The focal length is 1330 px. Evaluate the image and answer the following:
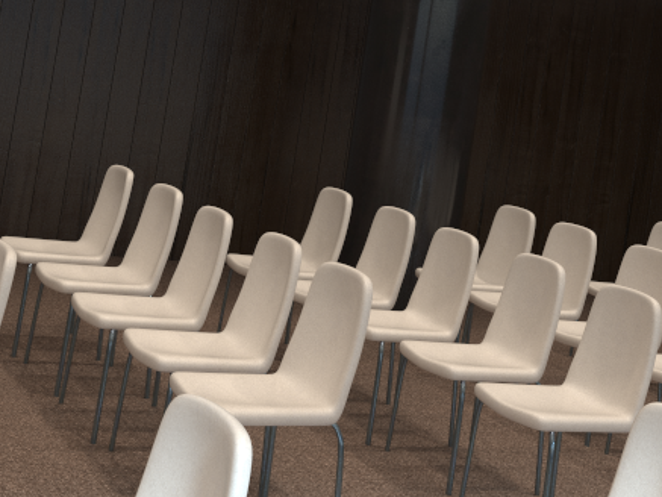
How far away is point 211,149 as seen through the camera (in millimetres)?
9647

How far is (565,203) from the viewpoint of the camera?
11.2 meters

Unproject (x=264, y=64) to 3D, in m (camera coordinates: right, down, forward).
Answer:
(-0.49, -1.33, 9.71)

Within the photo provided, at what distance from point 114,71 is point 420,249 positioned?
8.16ft

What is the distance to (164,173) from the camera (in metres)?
9.52

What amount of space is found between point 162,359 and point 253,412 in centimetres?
60

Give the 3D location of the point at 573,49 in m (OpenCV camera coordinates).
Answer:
(2.01, -1.63, 10.96)

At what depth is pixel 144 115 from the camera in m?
9.36

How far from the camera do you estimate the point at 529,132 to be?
35.8 ft

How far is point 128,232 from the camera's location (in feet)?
31.1

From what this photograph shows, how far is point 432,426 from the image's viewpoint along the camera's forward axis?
6.41 m

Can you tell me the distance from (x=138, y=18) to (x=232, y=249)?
184 centimetres

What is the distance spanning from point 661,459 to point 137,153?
6.49 meters

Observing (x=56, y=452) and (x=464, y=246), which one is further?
(x=464, y=246)

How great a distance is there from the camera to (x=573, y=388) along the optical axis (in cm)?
537

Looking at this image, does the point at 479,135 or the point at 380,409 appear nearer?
the point at 380,409

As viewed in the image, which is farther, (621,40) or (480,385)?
(621,40)

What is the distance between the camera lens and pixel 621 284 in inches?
275

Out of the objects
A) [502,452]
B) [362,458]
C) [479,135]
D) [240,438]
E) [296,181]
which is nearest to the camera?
[240,438]

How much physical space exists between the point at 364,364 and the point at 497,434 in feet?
3.79

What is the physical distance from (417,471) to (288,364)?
43.4 inches

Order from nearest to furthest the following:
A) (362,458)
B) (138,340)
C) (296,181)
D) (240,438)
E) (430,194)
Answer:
(240,438)
(138,340)
(362,458)
(430,194)
(296,181)

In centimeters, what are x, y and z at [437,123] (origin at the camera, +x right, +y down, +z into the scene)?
(67, -78, 842)
